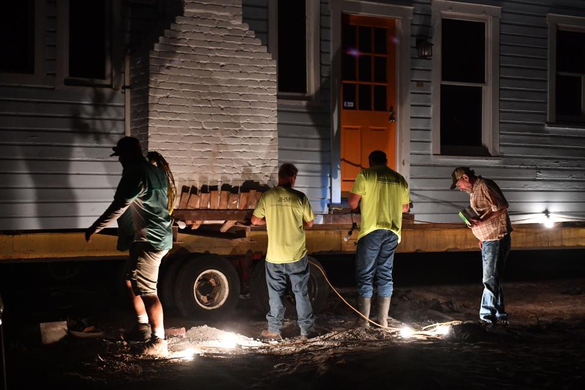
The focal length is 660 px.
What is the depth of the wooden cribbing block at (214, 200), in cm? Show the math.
Opposite edges: (215, 190), (214, 209)
Physical size: about 22.5 cm
Apparent size = sqrt((215 - 214)^2 + (209 - 190)^2) = 19 px
Depth = focal length * physical size / apparent size = 660 * 22.5 / 19 = 781.6 cm
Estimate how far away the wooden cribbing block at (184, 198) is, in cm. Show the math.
Opposite edges: (187, 185), (182, 209)
Physical size: about 28.1 cm
Apparent size = sqrt((187 - 182)^2 + (209 - 185)^2) = 25 px
Depth = focal length * physical size / apparent size = 660 * 28.1 / 25 = 741.8 cm
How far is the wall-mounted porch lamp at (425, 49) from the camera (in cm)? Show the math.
Opposite edges: (424, 36), (424, 58)
Physical size: about 34.2 cm
Apparent size = 58 - 36 = 22 px
Depth = focal length * physical size / apparent size = 660 * 34.2 / 22 = 1026.0 cm
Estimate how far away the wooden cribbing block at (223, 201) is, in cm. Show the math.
Opposite edges: (225, 190), (222, 209)
Physical size: about 22.4 cm
Apparent size = sqrt((225 - 222)^2 + (209 - 190)^2) = 19 px
Depth = focal length * physical size / apparent size = 660 * 22.4 / 19 = 778.1 cm
